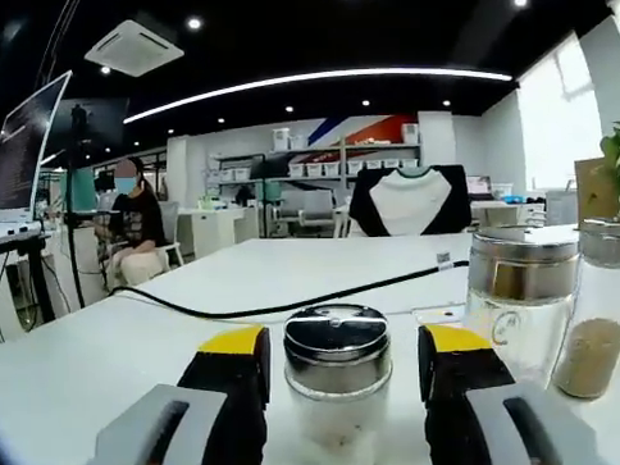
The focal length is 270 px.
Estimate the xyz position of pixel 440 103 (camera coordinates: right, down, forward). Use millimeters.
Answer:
(2439, -2464, 4283)

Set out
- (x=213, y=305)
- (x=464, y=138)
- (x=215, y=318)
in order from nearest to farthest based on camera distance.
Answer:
(x=215, y=318) < (x=213, y=305) < (x=464, y=138)

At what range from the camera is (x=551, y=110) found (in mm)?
2087

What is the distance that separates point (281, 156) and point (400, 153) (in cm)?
230.1

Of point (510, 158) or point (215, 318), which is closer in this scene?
point (215, 318)

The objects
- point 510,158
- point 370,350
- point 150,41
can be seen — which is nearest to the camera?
point 370,350

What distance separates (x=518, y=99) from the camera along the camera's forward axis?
282.9 cm

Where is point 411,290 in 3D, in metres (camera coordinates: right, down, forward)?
(0.147, 0.087, 0.370)

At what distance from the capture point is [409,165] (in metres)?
4.547

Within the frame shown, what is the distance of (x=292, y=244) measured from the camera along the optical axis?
0.830 meters

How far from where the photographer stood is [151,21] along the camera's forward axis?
65.64 inches

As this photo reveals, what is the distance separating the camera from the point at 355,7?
2.096 m

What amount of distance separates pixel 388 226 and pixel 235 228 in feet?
9.565

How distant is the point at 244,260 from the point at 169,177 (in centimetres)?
499.1

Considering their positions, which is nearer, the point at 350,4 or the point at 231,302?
the point at 231,302

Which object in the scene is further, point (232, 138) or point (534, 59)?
point (232, 138)

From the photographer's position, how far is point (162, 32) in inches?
72.37

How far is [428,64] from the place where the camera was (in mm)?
3167

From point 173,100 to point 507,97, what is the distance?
5.776 m

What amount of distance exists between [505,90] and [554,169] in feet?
5.919

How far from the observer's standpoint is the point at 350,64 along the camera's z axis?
3.402 meters

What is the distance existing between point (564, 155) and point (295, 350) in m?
3.649

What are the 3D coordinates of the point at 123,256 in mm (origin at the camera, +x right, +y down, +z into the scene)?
(-1194, 179, 1415)
